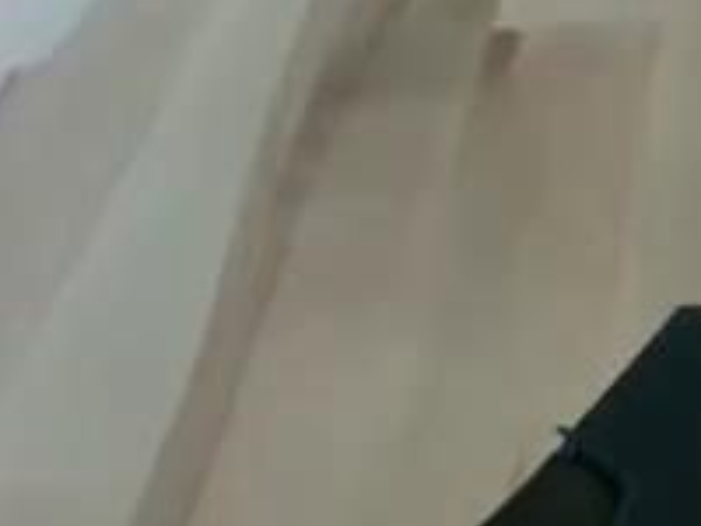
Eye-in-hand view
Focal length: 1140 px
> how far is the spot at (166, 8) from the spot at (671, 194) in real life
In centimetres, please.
17.1 centimetres
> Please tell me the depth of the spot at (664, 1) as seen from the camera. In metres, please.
0.262 metres
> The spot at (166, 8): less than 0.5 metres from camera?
yes
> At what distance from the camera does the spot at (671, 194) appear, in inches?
9.0 inches
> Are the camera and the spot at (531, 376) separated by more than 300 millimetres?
no
